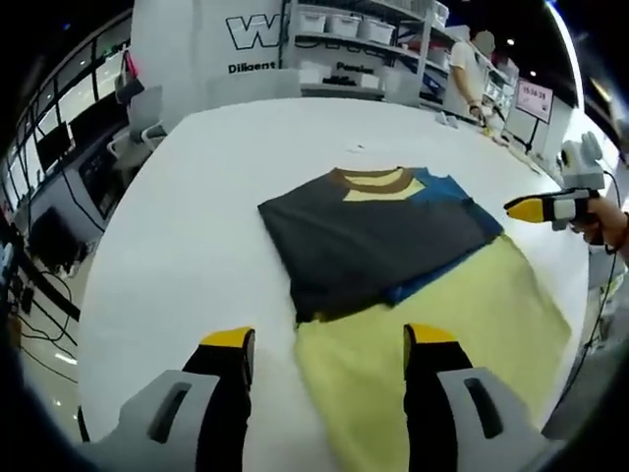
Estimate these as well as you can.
What's the depth to the soft T-shirt at (378, 246) in cm? Just the number.
20.5
Along the viewing direction, how far away is the smooth white table at (197, 236) in cm? Just the number.
20.9
quick q: pixel (406, 298) under 13 cm from the cam? Answer yes or no.
no
